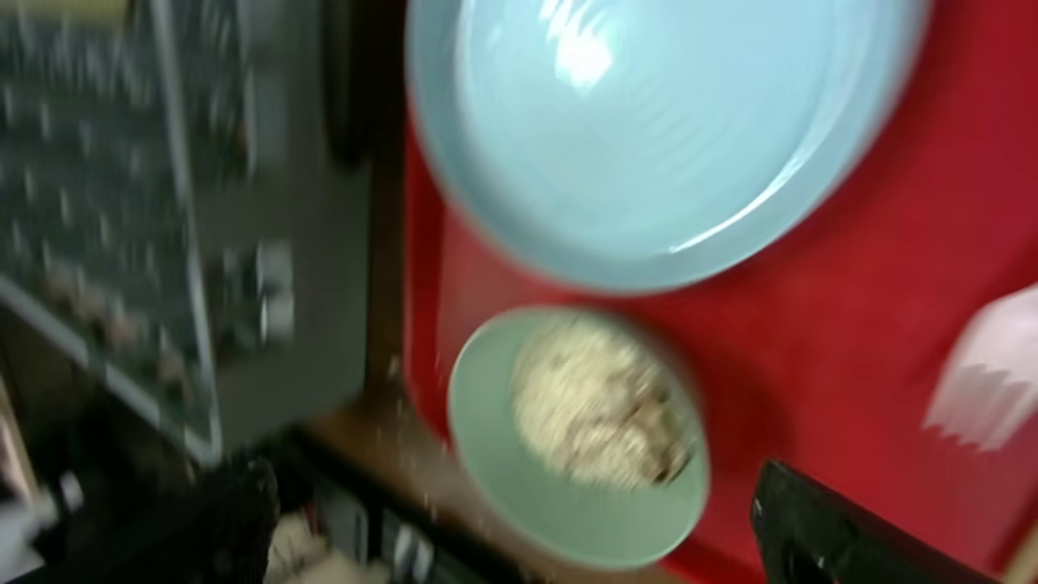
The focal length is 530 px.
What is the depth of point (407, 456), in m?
0.36
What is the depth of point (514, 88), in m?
0.24
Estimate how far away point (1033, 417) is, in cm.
17.3
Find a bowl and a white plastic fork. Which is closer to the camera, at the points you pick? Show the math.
Bowl: at (607, 528), depth ≈ 26.2 cm
White plastic fork: at (985, 398), depth ≈ 17.5 cm
Depths: 17.5 < 26.2
Answer: white plastic fork
